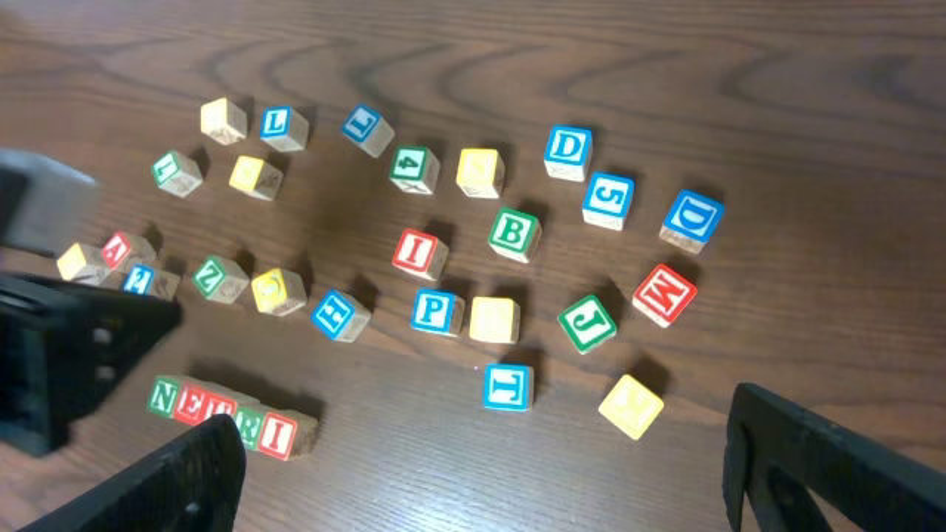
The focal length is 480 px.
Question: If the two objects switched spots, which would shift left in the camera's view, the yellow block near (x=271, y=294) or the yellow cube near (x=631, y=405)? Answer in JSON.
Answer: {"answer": "the yellow cube"}

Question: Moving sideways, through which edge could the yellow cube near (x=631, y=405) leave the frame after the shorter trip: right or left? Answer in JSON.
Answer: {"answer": "right"}

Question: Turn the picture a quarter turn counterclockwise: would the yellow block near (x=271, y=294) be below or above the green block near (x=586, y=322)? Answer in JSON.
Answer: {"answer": "below"}

